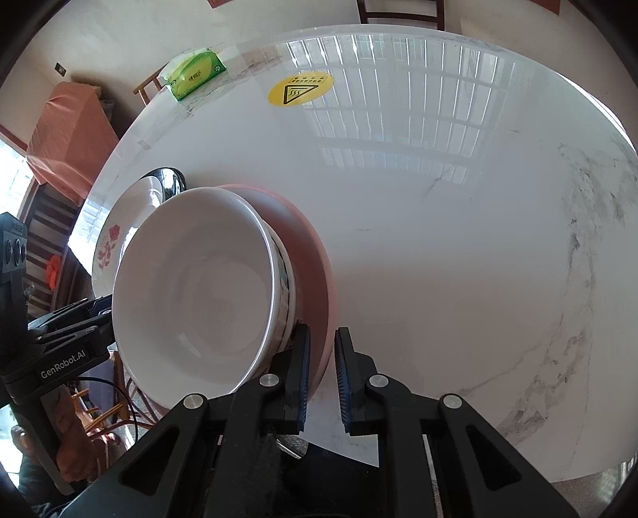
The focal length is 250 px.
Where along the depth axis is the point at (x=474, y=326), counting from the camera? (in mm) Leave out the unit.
152
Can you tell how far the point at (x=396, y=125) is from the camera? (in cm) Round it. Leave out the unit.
22
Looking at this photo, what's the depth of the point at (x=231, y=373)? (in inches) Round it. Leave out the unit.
6
